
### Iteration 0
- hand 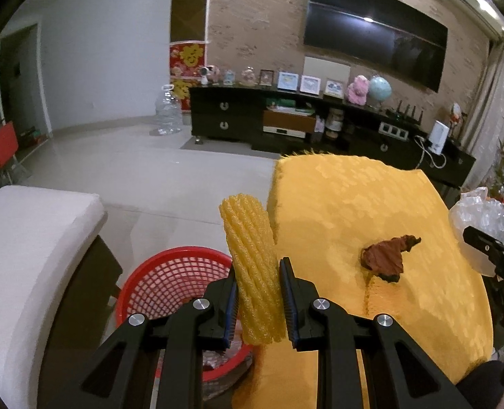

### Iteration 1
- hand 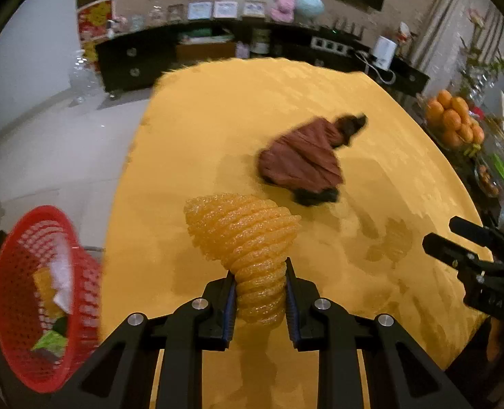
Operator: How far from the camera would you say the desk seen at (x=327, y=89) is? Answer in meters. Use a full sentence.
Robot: The desk seen at (x=327, y=89) sits 0.382 meters from the camera.
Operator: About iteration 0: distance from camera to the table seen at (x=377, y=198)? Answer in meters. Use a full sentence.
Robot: The image puts the table seen at (x=377, y=198) at a depth of 0.473 meters.
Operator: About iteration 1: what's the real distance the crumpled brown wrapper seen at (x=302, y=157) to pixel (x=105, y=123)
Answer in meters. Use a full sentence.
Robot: The crumpled brown wrapper seen at (x=302, y=157) and pixel (x=105, y=123) are 1.198 meters apart.
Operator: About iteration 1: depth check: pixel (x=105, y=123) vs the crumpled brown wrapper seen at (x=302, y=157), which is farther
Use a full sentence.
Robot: Comparing pixel (x=105, y=123) with the crumpled brown wrapper seen at (x=302, y=157), the object at greater depth is pixel (x=105, y=123).
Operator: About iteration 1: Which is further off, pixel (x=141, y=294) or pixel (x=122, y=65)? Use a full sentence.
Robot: Of pixel (x=141, y=294) and pixel (x=122, y=65), the more distant from the viewpoint is pixel (x=122, y=65).
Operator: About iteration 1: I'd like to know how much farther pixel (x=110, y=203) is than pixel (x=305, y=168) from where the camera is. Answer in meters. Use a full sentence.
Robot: Seen from the camera, pixel (x=110, y=203) lies further off than pixel (x=305, y=168) by about 0.449 meters.
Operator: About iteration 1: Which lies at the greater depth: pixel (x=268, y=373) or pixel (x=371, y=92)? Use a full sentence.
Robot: As for pixel (x=268, y=373) and pixel (x=371, y=92), the farther away is pixel (x=371, y=92).
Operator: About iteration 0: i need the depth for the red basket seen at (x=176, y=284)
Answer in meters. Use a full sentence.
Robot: Measured from the camera, the red basket seen at (x=176, y=284) is 0.345 meters away.
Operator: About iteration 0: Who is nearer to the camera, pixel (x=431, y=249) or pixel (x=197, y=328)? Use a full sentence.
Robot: Checking pixel (x=431, y=249) against pixel (x=197, y=328), the one with less depth is pixel (x=197, y=328).
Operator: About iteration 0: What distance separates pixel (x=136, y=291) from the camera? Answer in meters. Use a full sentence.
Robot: Pixel (x=136, y=291) lies at roughly 0.274 meters from the camera.
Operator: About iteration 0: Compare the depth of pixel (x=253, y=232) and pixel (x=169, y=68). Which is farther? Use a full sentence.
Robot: Ranking pixel (x=253, y=232) and pixel (x=169, y=68) by depth, the farther comes out as pixel (x=169, y=68).
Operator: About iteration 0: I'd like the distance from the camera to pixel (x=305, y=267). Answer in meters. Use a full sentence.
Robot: The z-distance from the camera to pixel (x=305, y=267) is 0.319 meters.
